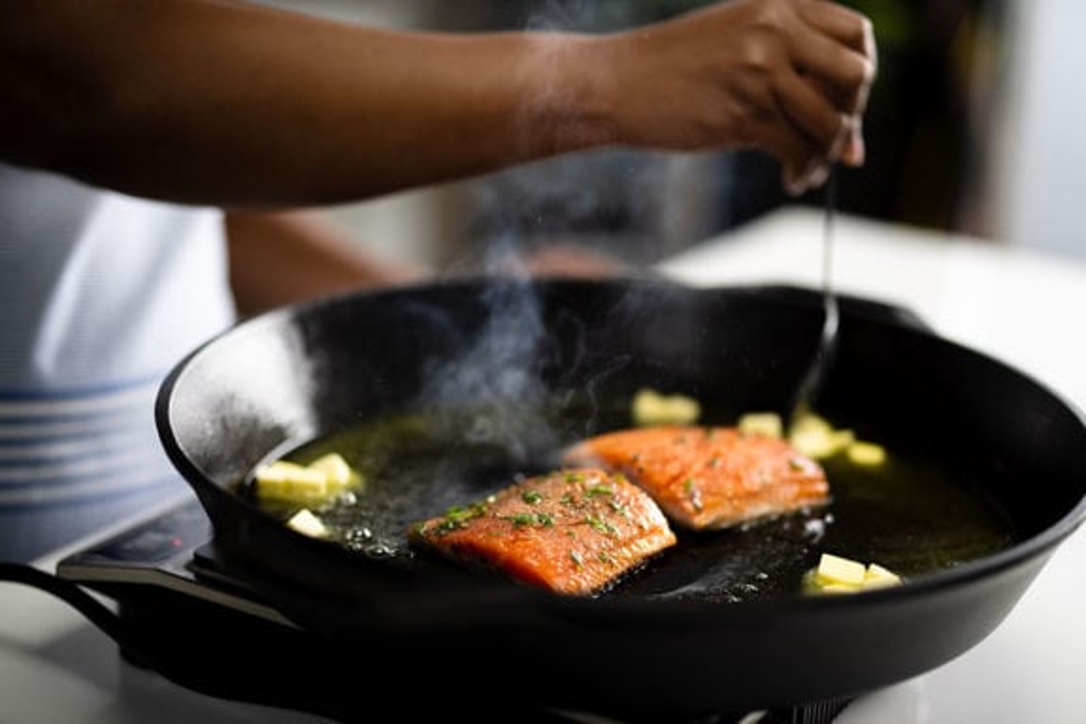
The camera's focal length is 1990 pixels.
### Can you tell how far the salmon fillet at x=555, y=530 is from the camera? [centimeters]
That's 72.9 cm.

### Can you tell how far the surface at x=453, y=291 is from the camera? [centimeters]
That's 87.7 cm.

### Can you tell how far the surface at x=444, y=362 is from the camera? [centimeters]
That's 88.0 cm.

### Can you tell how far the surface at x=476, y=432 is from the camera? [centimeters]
That's 84.4 cm.

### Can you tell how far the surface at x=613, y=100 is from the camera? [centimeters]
That's 77.7 cm.

